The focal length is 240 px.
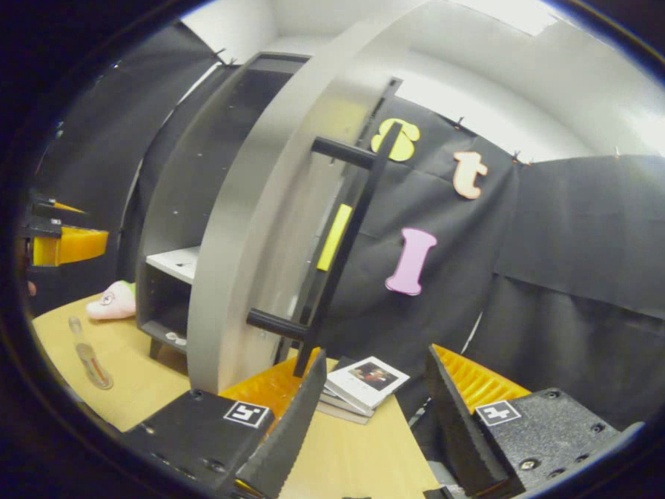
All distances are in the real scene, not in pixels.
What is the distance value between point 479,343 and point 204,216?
1.173m

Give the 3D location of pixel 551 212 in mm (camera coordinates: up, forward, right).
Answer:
(190, 647, 876)

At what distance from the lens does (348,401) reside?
1.493 feet

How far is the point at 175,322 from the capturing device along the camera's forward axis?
1.598 ft

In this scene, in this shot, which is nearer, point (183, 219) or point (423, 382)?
point (183, 219)

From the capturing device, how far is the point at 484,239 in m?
0.882

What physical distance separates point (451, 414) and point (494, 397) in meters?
0.021

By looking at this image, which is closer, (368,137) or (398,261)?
(368,137)

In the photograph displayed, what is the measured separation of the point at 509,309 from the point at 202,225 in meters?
1.156

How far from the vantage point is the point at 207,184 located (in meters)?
0.564

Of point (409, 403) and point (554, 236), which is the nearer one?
point (554, 236)

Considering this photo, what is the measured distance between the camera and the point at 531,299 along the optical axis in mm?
657

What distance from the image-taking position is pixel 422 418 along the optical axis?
2.924 feet

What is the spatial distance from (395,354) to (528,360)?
551mm

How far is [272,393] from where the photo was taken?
9.0cm

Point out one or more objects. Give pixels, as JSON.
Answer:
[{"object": "door handle", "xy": [339, 253]}, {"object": "pale soft toy", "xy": [110, 301]}]

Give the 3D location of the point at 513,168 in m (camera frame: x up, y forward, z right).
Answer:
(0.473, 0.855, 0.863)

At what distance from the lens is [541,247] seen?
2.200ft
